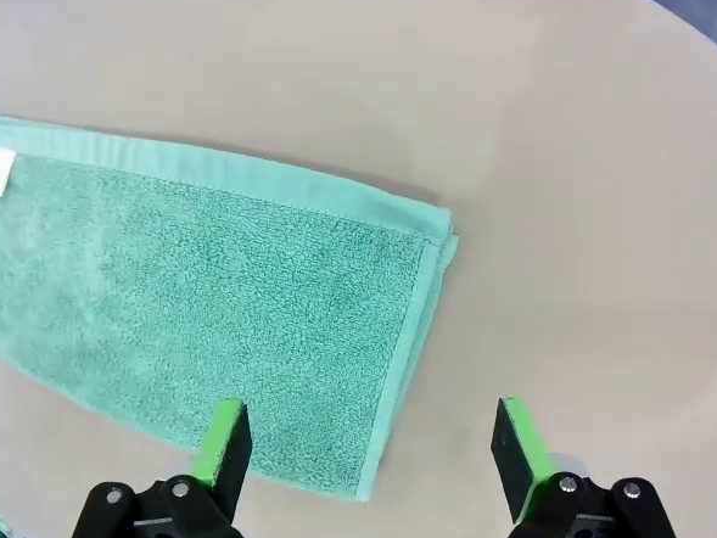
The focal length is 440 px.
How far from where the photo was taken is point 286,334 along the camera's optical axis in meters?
0.225

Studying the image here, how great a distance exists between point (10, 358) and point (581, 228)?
38.9 centimetres

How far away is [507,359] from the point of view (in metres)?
0.219

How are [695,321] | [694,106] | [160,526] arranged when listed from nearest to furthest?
[160,526] → [694,106] → [695,321]

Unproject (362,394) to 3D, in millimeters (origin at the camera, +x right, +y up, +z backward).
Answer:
(2, -67, -230)

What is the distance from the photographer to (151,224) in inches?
8.73

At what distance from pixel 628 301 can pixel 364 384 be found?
0.150 meters

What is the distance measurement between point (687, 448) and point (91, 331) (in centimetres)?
39.8

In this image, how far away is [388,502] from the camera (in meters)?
0.245

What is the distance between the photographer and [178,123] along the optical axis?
0.210 m

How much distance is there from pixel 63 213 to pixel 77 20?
4.84 inches

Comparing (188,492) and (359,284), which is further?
(359,284)

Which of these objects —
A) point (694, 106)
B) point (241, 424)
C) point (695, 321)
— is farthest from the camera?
point (695, 321)

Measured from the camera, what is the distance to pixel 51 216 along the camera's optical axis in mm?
228

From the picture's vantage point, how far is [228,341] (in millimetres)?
231

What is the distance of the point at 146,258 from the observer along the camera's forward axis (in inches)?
8.90

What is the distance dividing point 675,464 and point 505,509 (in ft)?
0.410

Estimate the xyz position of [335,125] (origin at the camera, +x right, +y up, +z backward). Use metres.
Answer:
(-0.011, 0.068, -0.203)

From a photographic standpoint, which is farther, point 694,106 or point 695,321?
point 695,321

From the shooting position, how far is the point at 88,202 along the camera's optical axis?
224 millimetres

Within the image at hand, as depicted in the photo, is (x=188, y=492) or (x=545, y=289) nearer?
(x=188, y=492)

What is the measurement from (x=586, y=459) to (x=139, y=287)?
0.933ft

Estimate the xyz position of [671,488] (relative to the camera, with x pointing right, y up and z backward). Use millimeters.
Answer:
(222, -154, -228)
